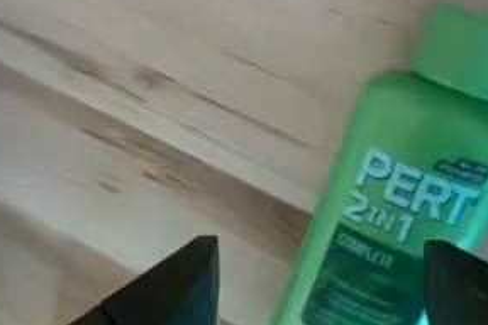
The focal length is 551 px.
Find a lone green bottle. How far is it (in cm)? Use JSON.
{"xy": [399, 261], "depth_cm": 11.9}
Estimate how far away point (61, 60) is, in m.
0.161
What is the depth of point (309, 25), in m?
0.137
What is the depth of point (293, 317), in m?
0.134
